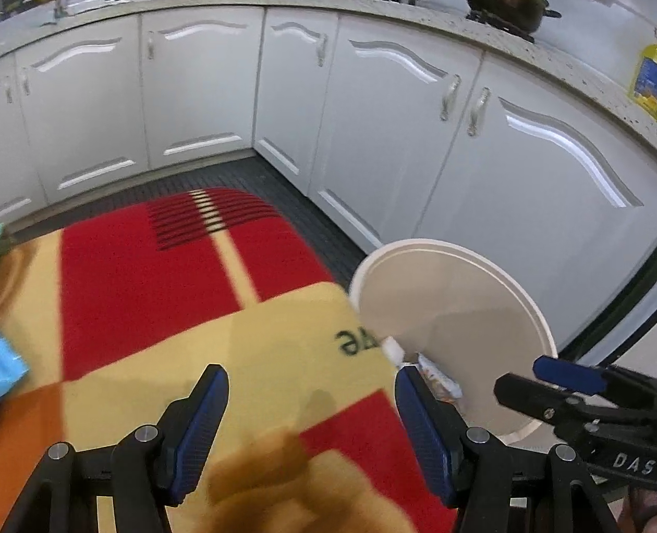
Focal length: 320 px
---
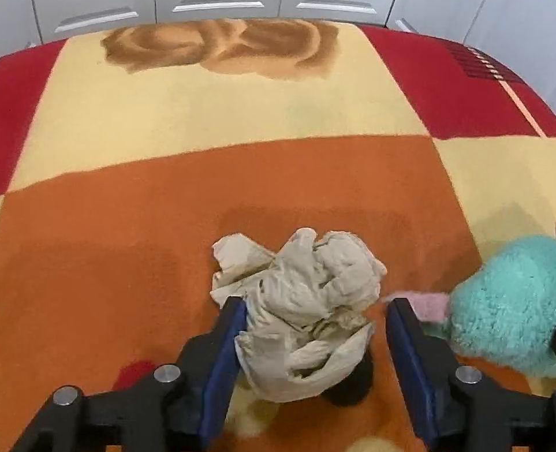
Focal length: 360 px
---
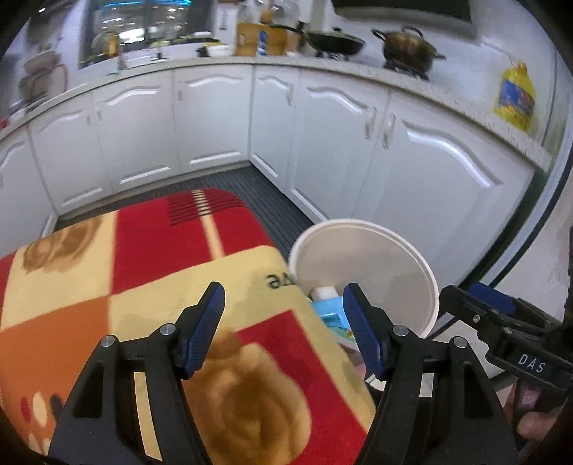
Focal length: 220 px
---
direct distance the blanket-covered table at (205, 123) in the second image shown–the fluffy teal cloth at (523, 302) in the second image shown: 17.6 centimeters
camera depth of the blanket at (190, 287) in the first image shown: 19.6 centimeters
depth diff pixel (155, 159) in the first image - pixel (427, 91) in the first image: 50.0 centimeters
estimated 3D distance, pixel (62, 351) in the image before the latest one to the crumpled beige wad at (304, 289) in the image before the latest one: 10.1 centimeters
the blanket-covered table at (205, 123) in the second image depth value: 19.0 centimeters
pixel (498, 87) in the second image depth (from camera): 26.1 centimeters
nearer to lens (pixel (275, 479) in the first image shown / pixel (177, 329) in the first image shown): pixel (275, 479) in the first image shown
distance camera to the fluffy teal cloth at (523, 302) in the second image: 10.4 centimeters
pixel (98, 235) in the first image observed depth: 21.3 centimeters
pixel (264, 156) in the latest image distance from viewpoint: 122.5 centimeters
